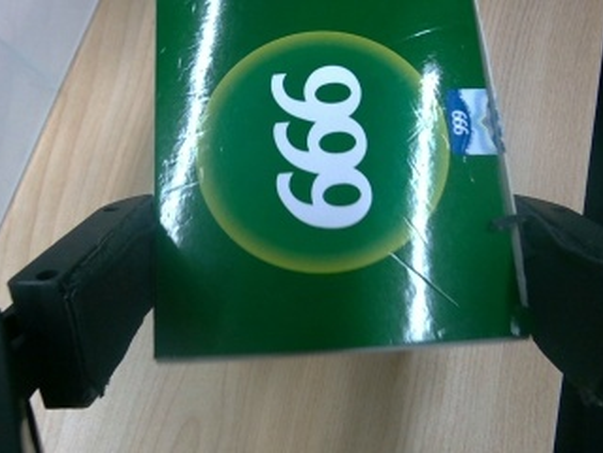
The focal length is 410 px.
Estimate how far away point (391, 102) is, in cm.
8.6
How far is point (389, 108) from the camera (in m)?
0.086
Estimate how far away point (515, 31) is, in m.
0.173
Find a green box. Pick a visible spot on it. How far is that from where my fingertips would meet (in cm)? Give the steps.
Where the fingertips would meet: at (338, 249), depth: about 11.2 cm
Green box: at (332, 193), depth: about 8.4 cm
Ahead = object depth - fingertip depth = 8.4 - 11.2 = -2.8 cm
Right of the fingertips: about -0.4 cm
Down from the fingertips: about -1.3 cm
Distance = sqrt(ahead^2 + right^2 + down^2) = sqrt((-2.8)^2 + (-0.4)^2 + (-1.3)^2) = 3.1 cm
